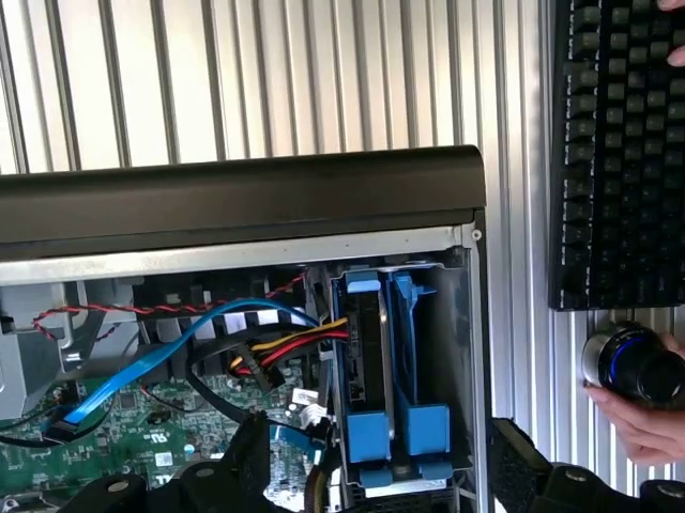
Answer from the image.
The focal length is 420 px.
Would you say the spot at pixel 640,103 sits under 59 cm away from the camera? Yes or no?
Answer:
Yes
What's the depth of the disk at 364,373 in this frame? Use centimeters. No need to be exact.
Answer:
About 22 cm.
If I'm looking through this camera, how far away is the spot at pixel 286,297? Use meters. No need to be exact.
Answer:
0.26 m from the camera.
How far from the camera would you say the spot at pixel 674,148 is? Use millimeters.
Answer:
349 mm, roughly.
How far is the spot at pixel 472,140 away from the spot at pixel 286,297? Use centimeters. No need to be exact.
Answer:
Somewhere around 22 cm.
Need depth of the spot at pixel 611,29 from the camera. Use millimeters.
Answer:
About 332 mm.
